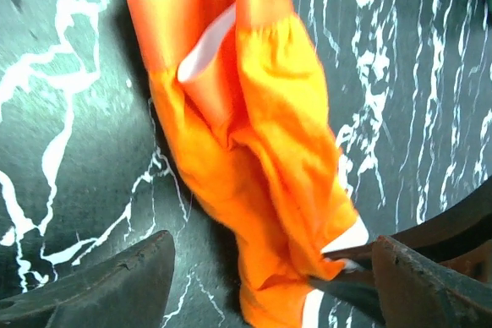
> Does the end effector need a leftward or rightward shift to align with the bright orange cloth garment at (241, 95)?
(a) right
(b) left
(b)
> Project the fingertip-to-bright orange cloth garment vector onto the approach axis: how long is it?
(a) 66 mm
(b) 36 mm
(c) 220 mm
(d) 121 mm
(a)
